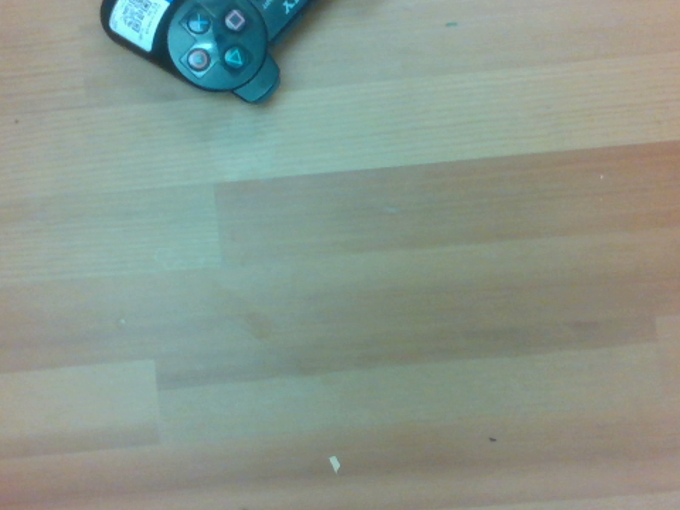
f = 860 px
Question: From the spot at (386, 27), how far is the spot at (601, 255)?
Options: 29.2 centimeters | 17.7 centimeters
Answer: 17.7 centimeters

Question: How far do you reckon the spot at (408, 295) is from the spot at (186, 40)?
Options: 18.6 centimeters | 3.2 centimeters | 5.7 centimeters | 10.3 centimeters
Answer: 18.6 centimeters

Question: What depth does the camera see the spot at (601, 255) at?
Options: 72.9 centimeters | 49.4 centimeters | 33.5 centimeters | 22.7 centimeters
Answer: 49.4 centimeters

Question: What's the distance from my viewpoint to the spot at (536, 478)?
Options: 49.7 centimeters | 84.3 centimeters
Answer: 49.7 centimeters

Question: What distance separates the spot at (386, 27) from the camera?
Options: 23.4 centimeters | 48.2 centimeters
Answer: 48.2 centimeters

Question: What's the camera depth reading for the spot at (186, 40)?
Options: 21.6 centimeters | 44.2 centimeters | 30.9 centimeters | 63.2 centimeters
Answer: 44.2 centimeters

